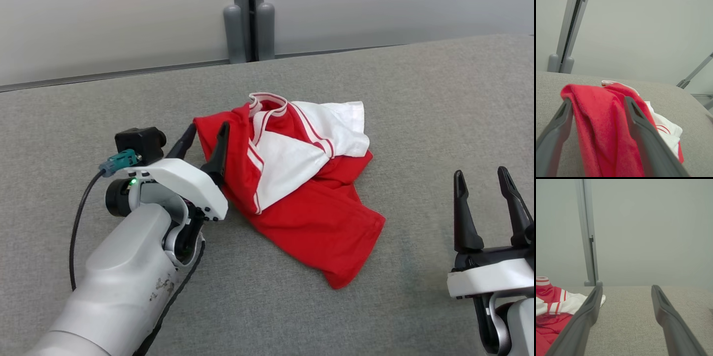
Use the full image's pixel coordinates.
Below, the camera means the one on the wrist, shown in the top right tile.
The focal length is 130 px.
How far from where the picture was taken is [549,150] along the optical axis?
5.9cm

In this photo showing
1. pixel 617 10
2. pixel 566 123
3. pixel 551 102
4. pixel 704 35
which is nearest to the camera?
pixel 566 123

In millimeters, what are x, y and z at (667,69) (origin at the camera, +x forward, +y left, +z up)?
(975, -295, 132)

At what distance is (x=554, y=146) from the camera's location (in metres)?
0.062

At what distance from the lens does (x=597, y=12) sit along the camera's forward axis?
1.627 feet

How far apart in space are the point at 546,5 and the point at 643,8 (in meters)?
0.383

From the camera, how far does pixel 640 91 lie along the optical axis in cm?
40.1

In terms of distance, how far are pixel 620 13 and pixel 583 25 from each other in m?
0.159

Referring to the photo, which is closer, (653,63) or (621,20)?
(621,20)

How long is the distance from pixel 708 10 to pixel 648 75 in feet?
1.480

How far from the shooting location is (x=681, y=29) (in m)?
0.753

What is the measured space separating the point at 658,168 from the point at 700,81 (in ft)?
4.587

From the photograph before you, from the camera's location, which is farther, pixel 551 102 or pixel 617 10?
pixel 617 10

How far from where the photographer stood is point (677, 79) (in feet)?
3.749

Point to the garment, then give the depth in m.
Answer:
[596, 128], 0.105 m

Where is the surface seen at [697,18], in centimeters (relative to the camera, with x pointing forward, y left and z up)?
(74.9, -37.7, 36.6)

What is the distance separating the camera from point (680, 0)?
0.629m

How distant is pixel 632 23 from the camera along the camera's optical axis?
59.9cm
